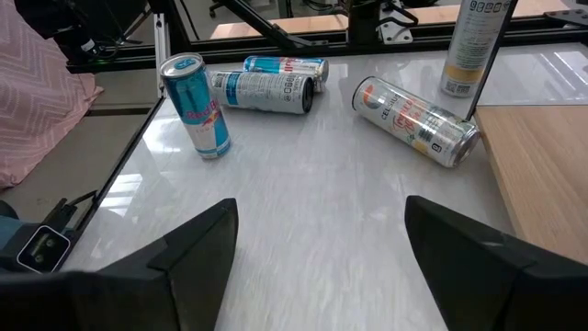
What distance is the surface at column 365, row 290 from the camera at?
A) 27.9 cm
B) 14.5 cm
A) 27.9 cm
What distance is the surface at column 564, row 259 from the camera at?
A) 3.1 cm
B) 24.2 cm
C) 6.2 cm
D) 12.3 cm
C) 6.2 cm
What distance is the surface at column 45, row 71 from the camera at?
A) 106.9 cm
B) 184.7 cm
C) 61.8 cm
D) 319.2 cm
B) 184.7 cm
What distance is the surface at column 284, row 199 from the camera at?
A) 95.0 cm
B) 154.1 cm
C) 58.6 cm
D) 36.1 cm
D) 36.1 cm
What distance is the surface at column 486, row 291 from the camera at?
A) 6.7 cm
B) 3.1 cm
A) 6.7 cm
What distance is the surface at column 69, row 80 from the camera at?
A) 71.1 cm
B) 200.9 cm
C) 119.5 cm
B) 200.9 cm
